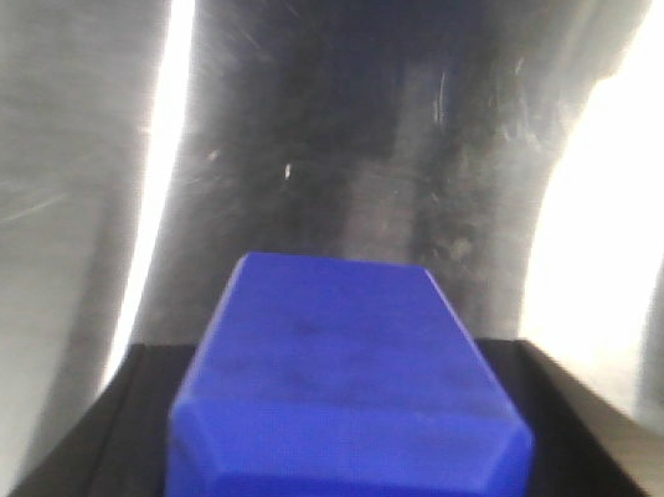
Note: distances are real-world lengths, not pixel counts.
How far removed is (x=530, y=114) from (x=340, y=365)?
0.204m

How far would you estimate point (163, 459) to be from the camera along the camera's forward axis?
8.1 centimetres

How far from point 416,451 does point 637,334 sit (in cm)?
20.9

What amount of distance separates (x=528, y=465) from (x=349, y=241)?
6.92 inches

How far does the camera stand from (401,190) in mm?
248

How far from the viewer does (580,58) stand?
257 millimetres

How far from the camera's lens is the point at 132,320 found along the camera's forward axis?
0.238 meters

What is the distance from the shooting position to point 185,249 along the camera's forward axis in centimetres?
24.2

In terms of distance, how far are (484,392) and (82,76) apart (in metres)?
0.227

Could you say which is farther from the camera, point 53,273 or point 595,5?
point 595,5

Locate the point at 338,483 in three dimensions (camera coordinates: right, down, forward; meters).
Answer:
(0.001, 0.024, 0.063)

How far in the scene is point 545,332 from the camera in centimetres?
24.4

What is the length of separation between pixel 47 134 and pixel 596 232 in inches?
8.83

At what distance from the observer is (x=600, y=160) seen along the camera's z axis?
0.252 m

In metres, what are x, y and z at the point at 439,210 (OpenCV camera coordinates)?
(0.044, -0.016, 0.248)

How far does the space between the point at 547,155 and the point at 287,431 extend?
0.214m

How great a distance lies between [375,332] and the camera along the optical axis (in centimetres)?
9.0

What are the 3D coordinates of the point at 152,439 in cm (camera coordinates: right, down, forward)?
(-2.4, 2.6, 8.4)

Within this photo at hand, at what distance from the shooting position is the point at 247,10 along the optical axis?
0.833 ft
